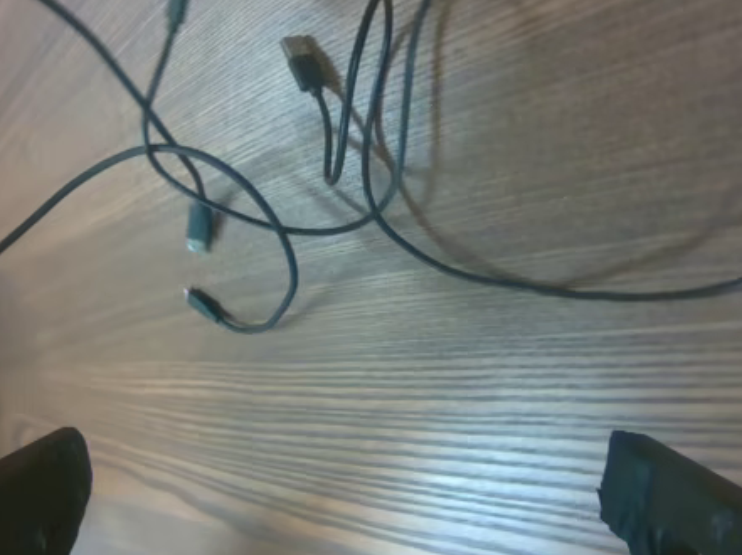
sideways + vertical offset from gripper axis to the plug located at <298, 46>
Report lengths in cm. left by 3.0, then up by 5.4
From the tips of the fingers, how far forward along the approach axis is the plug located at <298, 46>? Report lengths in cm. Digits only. 22.3
